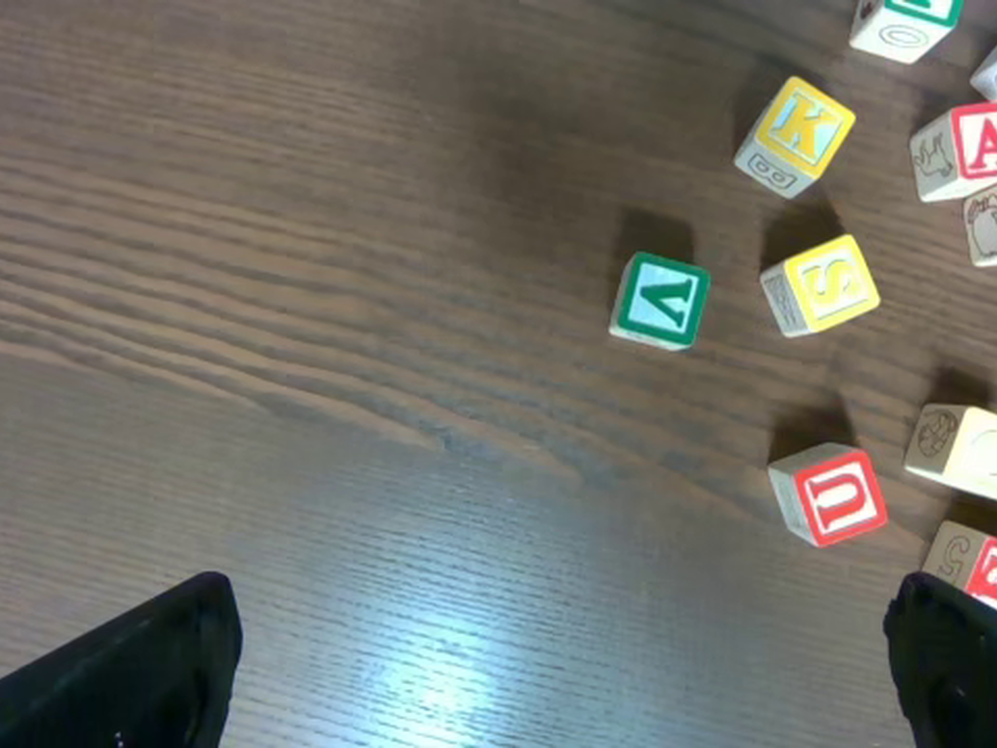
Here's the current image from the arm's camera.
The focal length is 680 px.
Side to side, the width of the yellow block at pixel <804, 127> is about 3 cm.
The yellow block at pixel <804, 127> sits 26 cm from the camera.
